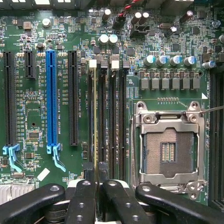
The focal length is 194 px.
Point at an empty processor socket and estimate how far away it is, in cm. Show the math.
Pixel: (170, 145)
Edges: (138, 150), (204, 150)
Span in pixels = 204 − 138 = 66 px
Real span ≈ 6.9 cm
Distance = focal length × real span / span in pixels = 194 × 6.9 / 66 = 20.3 cm
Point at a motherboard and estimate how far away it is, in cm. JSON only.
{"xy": [35, 110], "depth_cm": 19.4}
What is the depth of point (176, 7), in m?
0.18
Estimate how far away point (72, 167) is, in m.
0.20
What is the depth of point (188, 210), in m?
0.08
